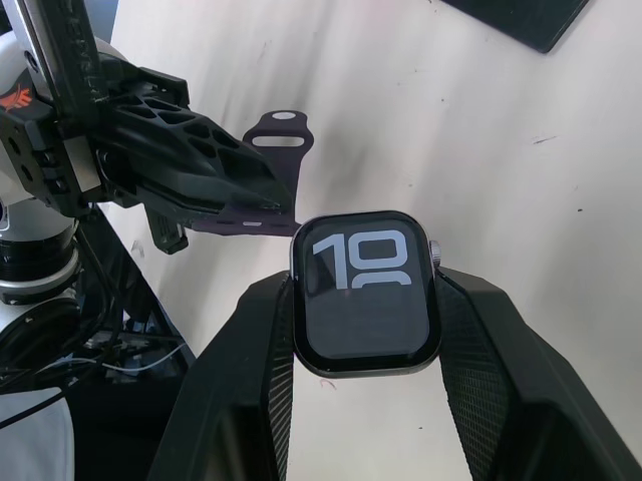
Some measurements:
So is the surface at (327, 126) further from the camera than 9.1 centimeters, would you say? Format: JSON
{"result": true}

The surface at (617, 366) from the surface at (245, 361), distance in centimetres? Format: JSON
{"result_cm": 10.8}

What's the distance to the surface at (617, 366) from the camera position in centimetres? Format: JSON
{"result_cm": 11.1}

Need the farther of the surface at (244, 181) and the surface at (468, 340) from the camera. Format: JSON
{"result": "surface at (244, 181)"}

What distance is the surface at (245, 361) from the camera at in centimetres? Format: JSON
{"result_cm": 6.4}

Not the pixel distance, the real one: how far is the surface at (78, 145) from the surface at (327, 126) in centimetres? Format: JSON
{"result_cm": 12.5}

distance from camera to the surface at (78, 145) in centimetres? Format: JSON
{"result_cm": 12.1}

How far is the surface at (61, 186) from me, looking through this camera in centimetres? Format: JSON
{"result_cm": 12.4}

